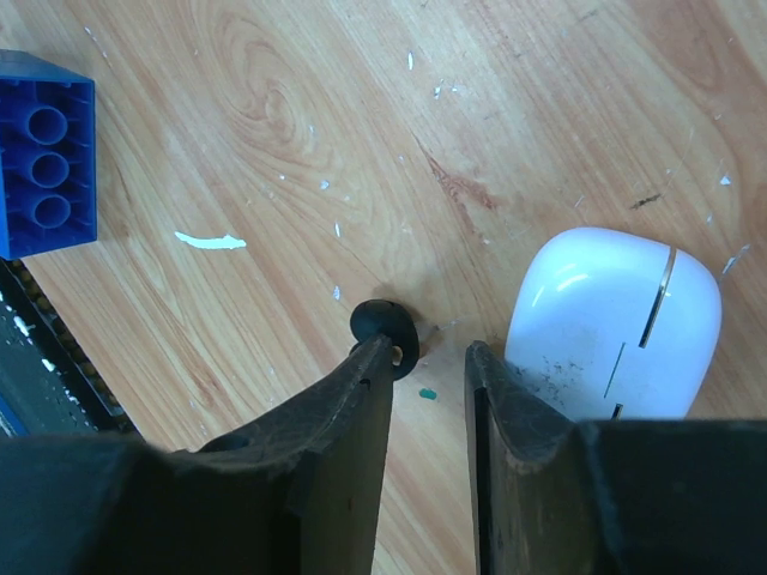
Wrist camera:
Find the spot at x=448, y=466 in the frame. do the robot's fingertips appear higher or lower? Higher.
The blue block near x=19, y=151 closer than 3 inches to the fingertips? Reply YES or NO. NO
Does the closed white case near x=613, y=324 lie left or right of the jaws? Right.
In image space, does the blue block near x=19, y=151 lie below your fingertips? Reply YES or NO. NO.
